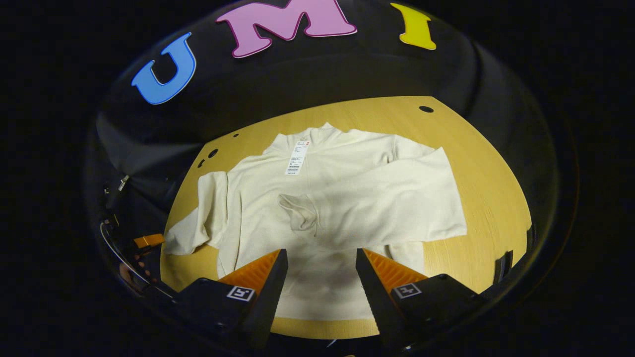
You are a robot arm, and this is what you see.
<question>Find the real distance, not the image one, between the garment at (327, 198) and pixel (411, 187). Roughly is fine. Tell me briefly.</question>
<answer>Approximately 0.16 metres.</answer>
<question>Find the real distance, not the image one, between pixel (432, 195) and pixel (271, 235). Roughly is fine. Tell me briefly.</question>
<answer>Approximately 0.31 metres.</answer>
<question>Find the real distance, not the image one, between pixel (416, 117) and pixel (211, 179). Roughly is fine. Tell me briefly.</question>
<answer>Approximately 0.67 metres.</answer>
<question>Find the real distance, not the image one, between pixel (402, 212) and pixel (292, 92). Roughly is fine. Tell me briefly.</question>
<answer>Approximately 0.54 metres.</answer>
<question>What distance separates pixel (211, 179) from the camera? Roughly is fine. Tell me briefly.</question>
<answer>0.38 metres.</answer>
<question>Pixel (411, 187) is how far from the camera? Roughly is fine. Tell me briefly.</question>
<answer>The depth is 0.25 metres.</answer>
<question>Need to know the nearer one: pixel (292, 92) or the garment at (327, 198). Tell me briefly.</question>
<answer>The garment at (327, 198), it seems.</answer>
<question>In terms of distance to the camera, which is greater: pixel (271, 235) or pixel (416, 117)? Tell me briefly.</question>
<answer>Pixel (416, 117) is further.</answer>
